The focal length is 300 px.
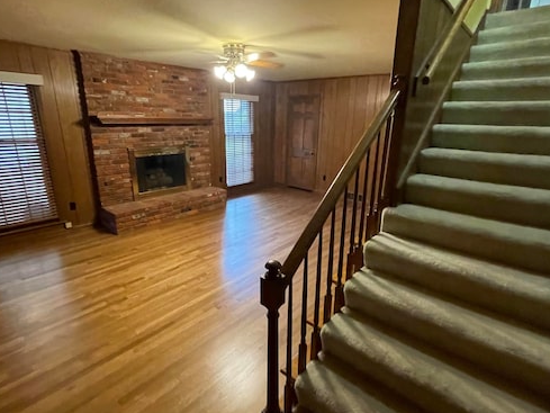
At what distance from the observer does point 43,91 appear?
362 cm

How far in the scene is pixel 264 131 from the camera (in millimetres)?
6768

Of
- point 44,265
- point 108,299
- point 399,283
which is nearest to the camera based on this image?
point 399,283

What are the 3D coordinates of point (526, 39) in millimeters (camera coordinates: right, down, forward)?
(2100, -1393, 2494)

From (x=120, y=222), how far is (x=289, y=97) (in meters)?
4.35

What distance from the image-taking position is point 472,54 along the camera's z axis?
8.81ft

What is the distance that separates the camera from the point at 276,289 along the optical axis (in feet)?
4.05

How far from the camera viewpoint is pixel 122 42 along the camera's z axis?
127 inches

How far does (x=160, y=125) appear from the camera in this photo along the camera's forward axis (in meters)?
4.77

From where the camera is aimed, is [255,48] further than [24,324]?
Yes

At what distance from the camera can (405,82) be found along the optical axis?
190cm

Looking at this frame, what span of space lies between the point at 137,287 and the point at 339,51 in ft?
11.4

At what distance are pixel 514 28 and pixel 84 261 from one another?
4.85 meters

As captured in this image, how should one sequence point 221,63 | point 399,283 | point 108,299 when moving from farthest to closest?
point 221,63 > point 108,299 > point 399,283

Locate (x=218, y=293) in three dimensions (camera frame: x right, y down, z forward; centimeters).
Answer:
(-53, 81, 280)

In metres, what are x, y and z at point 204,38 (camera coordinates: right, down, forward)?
(-0.74, -1.74, 3.05)

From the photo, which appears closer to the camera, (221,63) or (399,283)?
(399,283)

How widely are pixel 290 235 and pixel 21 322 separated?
9.59 ft

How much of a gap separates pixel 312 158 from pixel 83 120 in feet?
13.9

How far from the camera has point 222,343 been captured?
2.20 metres

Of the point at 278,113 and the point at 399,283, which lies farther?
the point at 278,113

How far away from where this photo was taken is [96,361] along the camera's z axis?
2.03 metres

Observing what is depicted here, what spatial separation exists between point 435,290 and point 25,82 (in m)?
4.61
